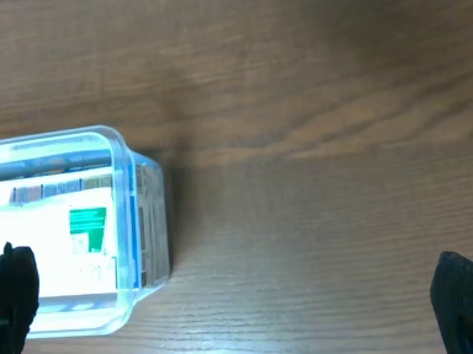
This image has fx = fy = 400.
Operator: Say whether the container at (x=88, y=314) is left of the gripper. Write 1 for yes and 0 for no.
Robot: 1
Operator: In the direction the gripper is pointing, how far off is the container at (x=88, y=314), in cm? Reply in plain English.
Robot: The along-axis distance from the fingertips to the container at (x=88, y=314) works out to 13.4 centimeters.
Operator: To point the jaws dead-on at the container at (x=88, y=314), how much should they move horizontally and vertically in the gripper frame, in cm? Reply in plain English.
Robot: To center the container at (x=88, y=314) on the tool axis, the gripper moves 10.6 centimeters to the left and 16.4 centimeters down.
